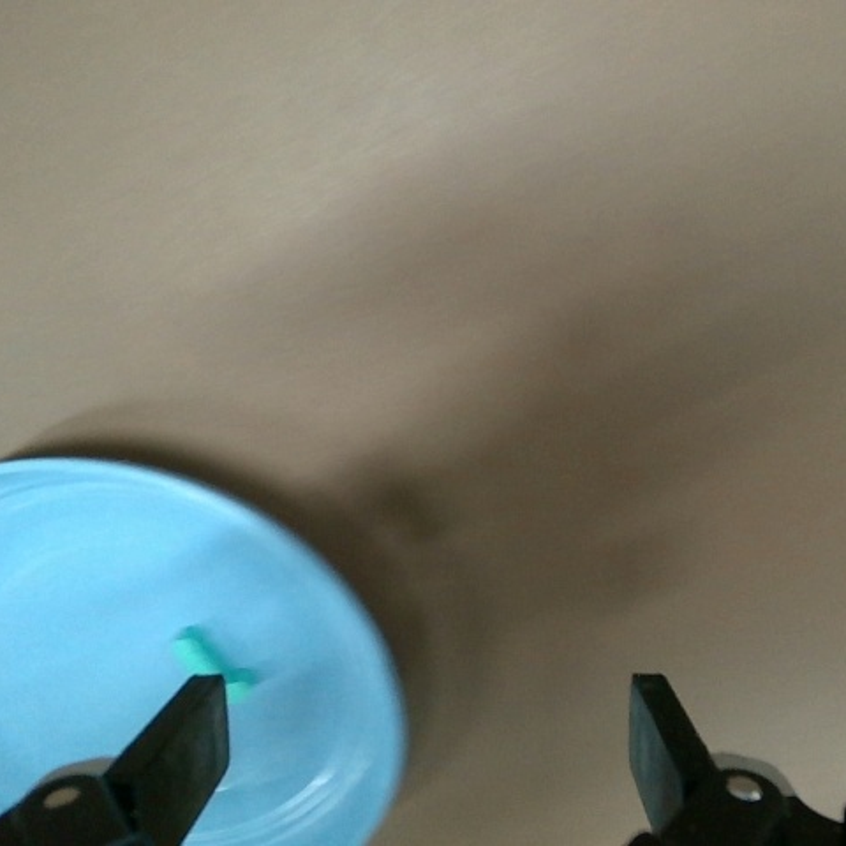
Tell me how much farther the gripper must advance to line up with the blue plate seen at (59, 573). Use a full sentence.
In the gripper's forward direction, the gap from the tips to the blue plate measures 0.070 m.
What lateral and vertical jog brings the TCP onto the line toward the blue plate? Use a full sentence.
Depth aside, aligning with the blue plate needs a move of 0.133 m left and 0.007 m up.
